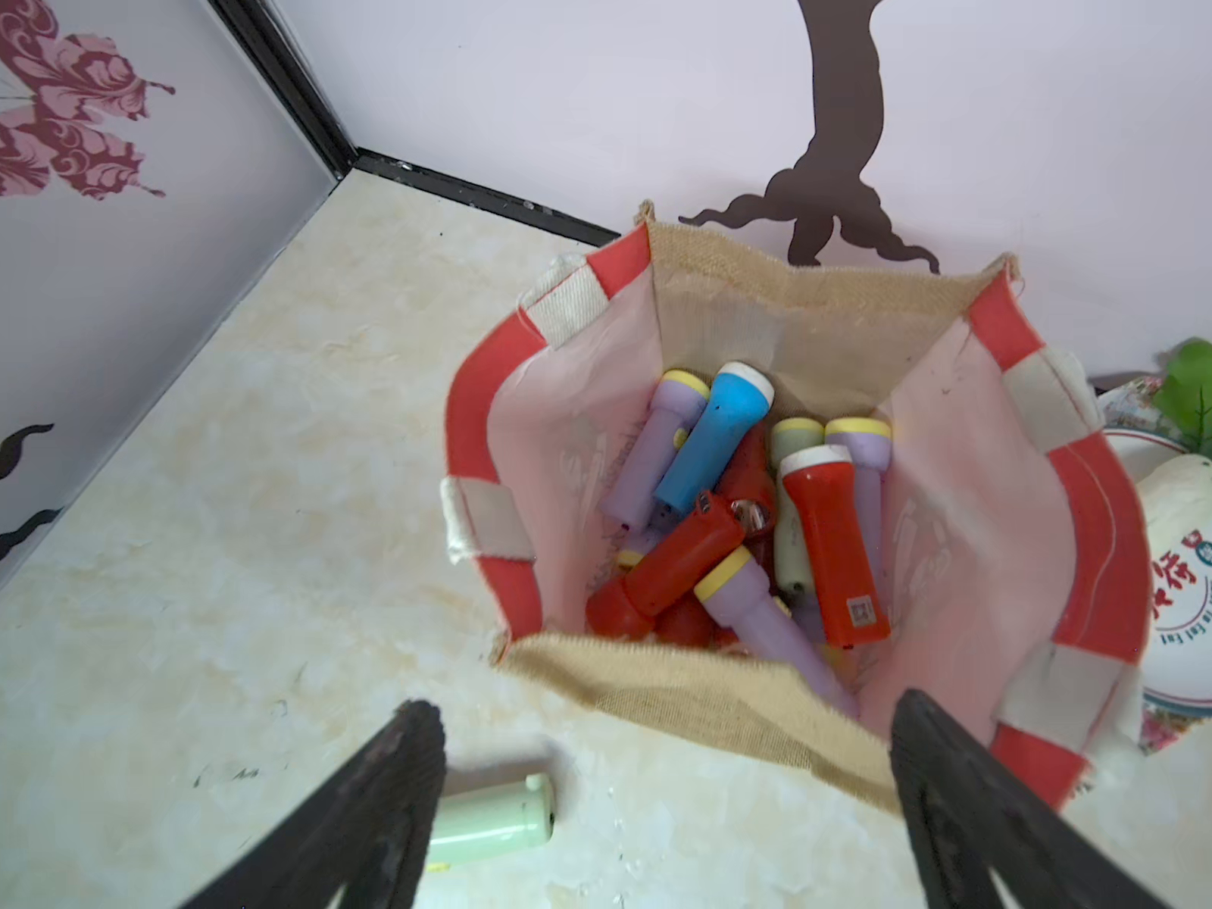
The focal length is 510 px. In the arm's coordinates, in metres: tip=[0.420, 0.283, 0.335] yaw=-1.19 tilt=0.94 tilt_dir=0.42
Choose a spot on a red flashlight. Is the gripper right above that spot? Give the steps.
Red flashlight: at (819, 468)
Where the gripper would land: (688, 721)
Offset right in the image ≈ 0.090 m
Offset up in the image ≈ 0.143 m
Image right, in the arm's axes = (cos(yaw), sin(yaw)) = (cos(-1.19), sin(-1.19)) = (0.372, -0.928)
Image up, in the arm's axes = (-sin(yaw), cos(yaw)) = (0.928, 0.372)
Move = offset right · image right + offset up · image up = 0.090 · (0.372, -0.928) + 0.143 · (0.928, 0.372) = (0.166, -0.030) m
Goal = tip + move = (0.420, 0.283) + (0.166, -0.030) = (0.586, 0.253) m
Distance to move = √(0.166² + (-0.030)²) = 0.169 m
Lined up (within 0.02 m)? 0.169 ≥ 0.02, so no
